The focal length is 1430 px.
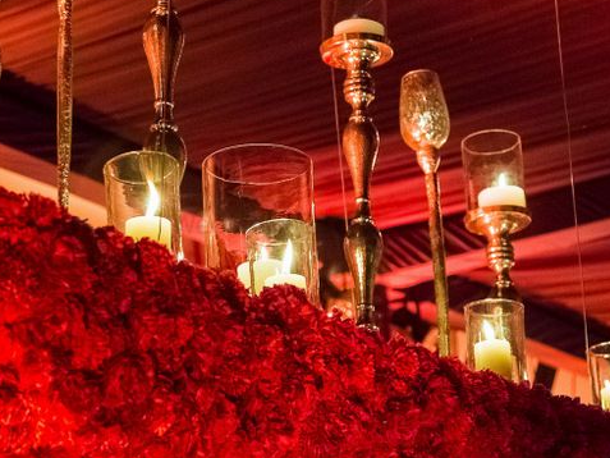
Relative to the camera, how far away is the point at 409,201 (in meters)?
5.31

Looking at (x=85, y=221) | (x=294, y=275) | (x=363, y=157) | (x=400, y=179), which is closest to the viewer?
(x=85, y=221)

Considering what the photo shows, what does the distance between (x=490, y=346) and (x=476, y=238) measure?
2650mm

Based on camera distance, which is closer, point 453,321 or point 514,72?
point 514,72

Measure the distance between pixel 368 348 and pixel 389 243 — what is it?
344cm

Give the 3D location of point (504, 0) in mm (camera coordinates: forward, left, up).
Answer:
(3941, -545, 624)

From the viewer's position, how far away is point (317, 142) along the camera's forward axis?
4828 mm

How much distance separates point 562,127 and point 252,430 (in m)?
2.94

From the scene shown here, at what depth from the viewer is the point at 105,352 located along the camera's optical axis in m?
1.74

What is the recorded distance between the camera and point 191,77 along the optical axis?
437cm

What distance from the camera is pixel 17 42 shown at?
409 centimetres

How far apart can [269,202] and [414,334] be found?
12.3 feet

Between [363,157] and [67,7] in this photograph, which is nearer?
[67,7]

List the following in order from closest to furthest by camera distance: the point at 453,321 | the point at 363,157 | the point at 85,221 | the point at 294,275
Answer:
the point at 85,221
the point at 294,275
the point at 363,157
the point at 453,321

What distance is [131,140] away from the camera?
4.78 metres

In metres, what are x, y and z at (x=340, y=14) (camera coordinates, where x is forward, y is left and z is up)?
(2.75, -0.07, 0.41)

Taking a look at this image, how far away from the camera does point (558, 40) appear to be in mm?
4130

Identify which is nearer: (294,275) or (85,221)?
(85,221)

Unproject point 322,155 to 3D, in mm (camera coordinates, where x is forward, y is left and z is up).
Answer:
(4903, -61, 251)

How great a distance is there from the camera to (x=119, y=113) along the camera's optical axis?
15.0ft

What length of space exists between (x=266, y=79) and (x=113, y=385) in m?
2.71

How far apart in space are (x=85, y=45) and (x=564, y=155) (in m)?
1.75

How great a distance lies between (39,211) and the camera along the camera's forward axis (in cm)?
171
